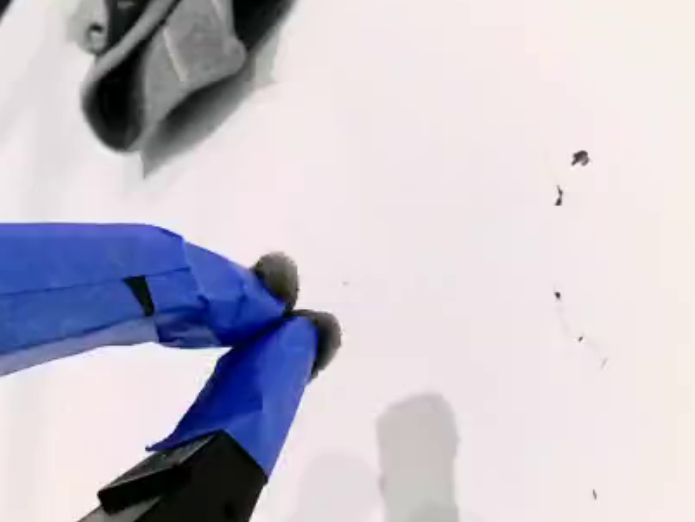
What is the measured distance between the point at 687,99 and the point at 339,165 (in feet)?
0.32

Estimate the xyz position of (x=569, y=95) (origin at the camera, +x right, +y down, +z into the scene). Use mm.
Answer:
(48, -35, 166)

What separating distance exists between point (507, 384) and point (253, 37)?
18.9 centimetres

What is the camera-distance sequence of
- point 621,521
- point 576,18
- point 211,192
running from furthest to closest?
point 211,192 > point 576,18 > point 621,521

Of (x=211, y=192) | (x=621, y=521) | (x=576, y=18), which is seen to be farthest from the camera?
(x=211, y=192)

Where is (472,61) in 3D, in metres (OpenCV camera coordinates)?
(0.031, -0.050, 0.194)

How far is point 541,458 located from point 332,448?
5.5cm

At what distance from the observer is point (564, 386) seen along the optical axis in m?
0.14

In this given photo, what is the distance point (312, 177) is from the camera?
22.7 centimetres

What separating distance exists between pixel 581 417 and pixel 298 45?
171 mm

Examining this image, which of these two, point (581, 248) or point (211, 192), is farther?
point (211, 192)

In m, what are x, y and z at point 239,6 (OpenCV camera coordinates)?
(-0.041, -0.098, 0.299)

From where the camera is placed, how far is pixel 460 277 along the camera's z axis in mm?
170

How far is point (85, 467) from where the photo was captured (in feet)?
0.83

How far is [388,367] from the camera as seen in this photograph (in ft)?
0.57

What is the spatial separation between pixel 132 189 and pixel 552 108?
199 millimetres

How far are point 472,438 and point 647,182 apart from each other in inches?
2.32

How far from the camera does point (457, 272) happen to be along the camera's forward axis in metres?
0.17

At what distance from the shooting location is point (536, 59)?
0.18 m

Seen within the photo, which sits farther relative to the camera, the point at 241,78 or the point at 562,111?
the point at 241,78

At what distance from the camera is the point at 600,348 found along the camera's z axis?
139mm

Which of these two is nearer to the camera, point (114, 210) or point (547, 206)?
point (547, 206)

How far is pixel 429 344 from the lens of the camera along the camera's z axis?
0.17m
